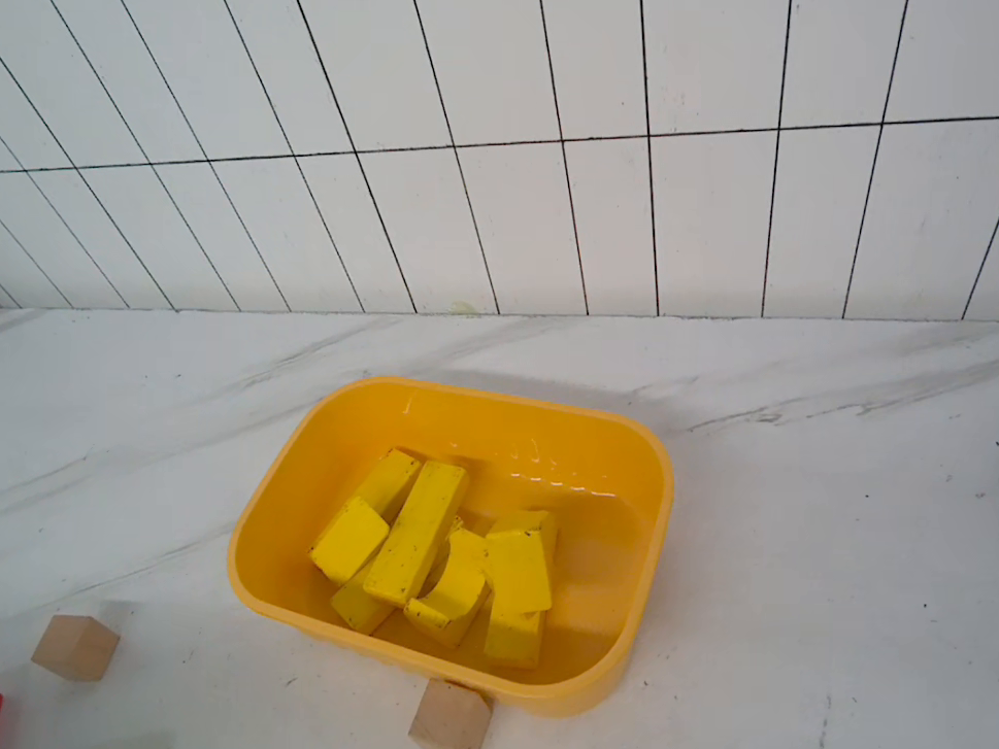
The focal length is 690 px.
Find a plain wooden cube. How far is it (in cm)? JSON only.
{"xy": [448, 727], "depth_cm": 35.6}
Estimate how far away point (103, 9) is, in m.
0.47
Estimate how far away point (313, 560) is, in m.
0.44
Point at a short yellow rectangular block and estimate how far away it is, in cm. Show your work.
Pixel: (400, 569)
Endpoints: (385, 601), (448, 465)
Size in pixels = √((448 - 385)² + (601 - 465)²) = 150 px
True size ≈ 9.1 cm
Depth = focal length × true size / size in pixels = 690 × 9.1 / 150 = 41.9 cm
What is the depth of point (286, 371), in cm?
58.6
